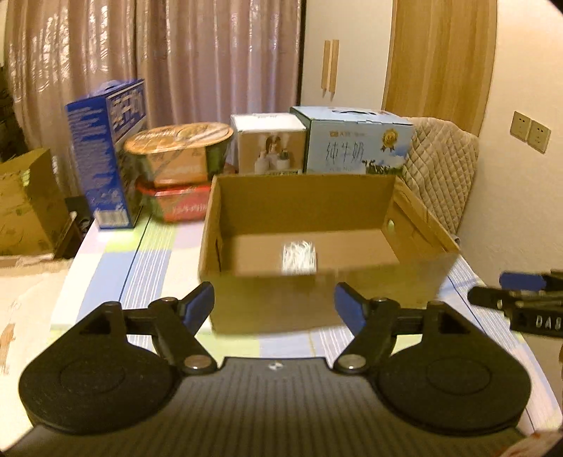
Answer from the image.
- more distant of the point at (x=380, y=46) / the point at (x=393, y=267): the point at (x=380, y=46)
- Distance (the striped tablecloth located at (x=148, y=253), the point at (x=407, y=20)): 849 mm
- 3D dist the point at (x=366, y=125) to the point at (x=225, y=310): 441 mm
- the point at (x=366, y=125) vs the point at (x=190, y=37) farther: the point at (x=190, y=37)
- depth to the striped tablecloth located at (x=148, y=253): 441 mm
- line length the point at (x=274, y=236) to the point at (x=190, y=37): 1228 mm
- closer to viewer the point at (x=407, y=20) vs the point at (x=225, y=310): the point at (x=225, y=310)
